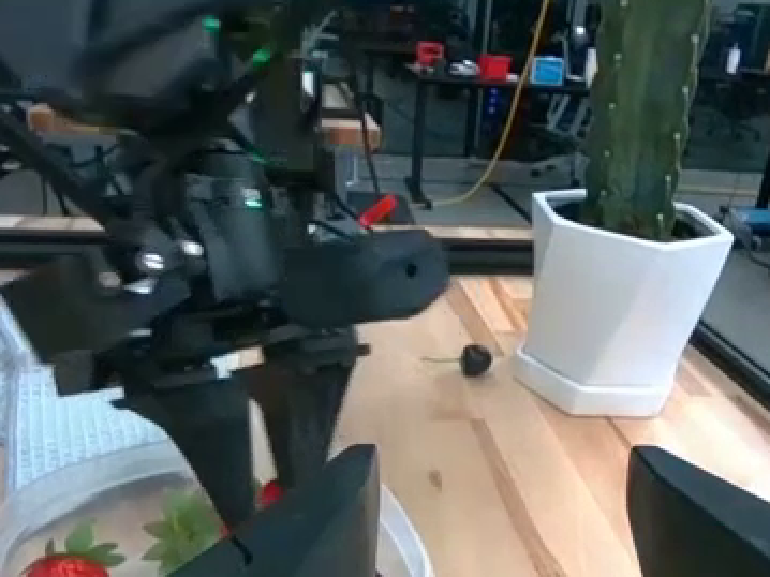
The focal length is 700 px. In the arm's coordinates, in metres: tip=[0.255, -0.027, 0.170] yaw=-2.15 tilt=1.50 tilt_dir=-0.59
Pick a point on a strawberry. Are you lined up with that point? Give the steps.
Strawberry: pixel (65, 575)
Where the gripper would land if lowered straight down: below the picture
Gap right in the picture ≈ -0.157 m
Gap up in the picture ≈ 0.127 m
Picture right, in the arm's axes = (cos(yaw), sin(yaw)) = (cos(-2.15), sin(-2.15)) = (-0.547, -0.837)
Picture up, in the arm's axes = (-sin(yaw), cos(yaw)) = (0.837, -0.547)
Move = gap right * picture right + gap up * picture up = -0.157 * (-0.547, -0.837) + 0.127 * (0.837, -0.547) = (0.192, 0.062) m
Target = tip + move = (0.255, -0.027) + (0.192, 0.062) = (0.447, 0.035) m
Distance to move = sqrt(0.192^2 + 0.062^2) = 0.202 m
Lined up (within 0.02 m)? 0.202 >= 0.02, so no
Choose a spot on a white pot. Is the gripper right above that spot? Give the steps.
White pot: pixel (623, 286)
Where the gripper would land if lowered straight down: below the picture
Gap right in the picture ≈ 0.103 m
Gap up in the picture ≈ 0.328 m
Picture right, in the arm's axes = (cos(yaw), sin(yaw)) = (cos(-2.15), sin(-2.15)) = (-0.547, -0.837)
Picture up, in the arm's axes = (-sin(yaw), cos(yaw)) = (0.837, -0.547)
Move = gap right * picture right + gap up * picture up = 0.103 * (-0.547, -0.837) + 0.328 * (0.837, -0.547) = (0.218, -0.266) m
Target = tip + move = (0.255, -0.027) + (0.218, -0.266) = (0.473, -0.293) m
Distance to move = sqrt(0.218^2 + (-0.266)^2) = 0.344 m
Lined up (within 0.02 m)? 0.344 >= 0.02, so no
